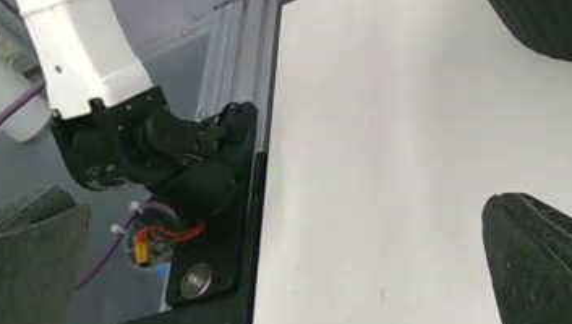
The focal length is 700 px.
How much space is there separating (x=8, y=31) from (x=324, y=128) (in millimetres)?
455

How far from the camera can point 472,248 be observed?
1.494 feet

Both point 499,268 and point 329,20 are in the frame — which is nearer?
point 499,268

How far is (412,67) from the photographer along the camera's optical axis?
0.58 meters

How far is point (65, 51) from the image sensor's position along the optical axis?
493mm

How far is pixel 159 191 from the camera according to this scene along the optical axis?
22.54 inches

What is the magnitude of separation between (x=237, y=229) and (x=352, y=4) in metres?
0.26

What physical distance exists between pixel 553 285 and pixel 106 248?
2.015ft

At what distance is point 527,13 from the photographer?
47.1 cm

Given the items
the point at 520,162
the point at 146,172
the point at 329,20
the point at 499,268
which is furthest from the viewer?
the point at 329,20

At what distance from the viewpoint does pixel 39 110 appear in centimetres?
89.4

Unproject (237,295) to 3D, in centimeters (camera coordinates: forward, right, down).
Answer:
(54.6, -3.7, 10.2)

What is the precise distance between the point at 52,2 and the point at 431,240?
0.31 m

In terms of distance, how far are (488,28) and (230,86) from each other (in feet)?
0.90

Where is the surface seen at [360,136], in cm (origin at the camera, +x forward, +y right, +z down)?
(57.4, 6.1, -2.1)

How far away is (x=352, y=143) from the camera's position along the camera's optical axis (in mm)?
574

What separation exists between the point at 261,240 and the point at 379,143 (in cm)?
12.3

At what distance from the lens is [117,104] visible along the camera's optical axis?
504 mm

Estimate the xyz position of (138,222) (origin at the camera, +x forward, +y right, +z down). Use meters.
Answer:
(0.656, -0.136, 0.055)

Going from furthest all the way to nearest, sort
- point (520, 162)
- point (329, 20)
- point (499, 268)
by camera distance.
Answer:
point (329, 20) → point (520, 162) → point (499, 268)

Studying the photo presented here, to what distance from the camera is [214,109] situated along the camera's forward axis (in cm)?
71.1

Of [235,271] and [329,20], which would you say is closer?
[235,271]

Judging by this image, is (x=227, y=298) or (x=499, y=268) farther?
(x=227, y=298)
